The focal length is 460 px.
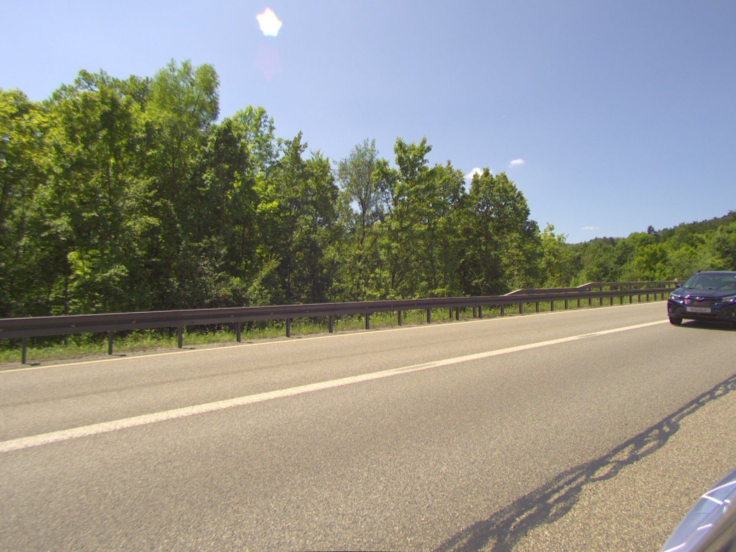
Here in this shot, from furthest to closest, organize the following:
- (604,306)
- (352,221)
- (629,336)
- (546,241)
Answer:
(546,241), (352,221), (604,306), (629,336)

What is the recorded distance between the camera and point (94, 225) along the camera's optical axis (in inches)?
536

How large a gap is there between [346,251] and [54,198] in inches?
640

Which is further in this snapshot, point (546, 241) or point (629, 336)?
point (546, 241)

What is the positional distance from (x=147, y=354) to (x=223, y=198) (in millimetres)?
12159

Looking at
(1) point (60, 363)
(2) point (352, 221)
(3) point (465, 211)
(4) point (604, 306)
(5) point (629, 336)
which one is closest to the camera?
(1) point (60, 363)

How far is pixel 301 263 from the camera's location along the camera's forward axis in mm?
25042

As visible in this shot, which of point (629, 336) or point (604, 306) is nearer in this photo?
point (629, 336)

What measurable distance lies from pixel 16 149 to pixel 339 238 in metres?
15.5

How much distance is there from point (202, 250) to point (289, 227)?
524 cm

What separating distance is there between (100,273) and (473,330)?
10.0 metres

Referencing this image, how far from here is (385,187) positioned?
23.7 meters

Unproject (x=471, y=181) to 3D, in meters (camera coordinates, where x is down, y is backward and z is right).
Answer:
(-5.93, -30.02, 6.77)

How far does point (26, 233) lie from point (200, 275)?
600cm

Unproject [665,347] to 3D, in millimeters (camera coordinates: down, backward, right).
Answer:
(1409, -9600, 6073)

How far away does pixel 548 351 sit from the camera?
8.96m

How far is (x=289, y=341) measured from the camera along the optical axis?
9.89m

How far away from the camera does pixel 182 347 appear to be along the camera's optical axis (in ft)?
30.8

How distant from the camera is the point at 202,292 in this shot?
1541 centimetres

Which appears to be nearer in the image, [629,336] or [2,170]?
[629,336]

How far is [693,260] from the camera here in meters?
65.6

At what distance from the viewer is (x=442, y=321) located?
49.3 feet

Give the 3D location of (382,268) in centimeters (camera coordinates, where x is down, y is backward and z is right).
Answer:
(-39, -2641, 83)
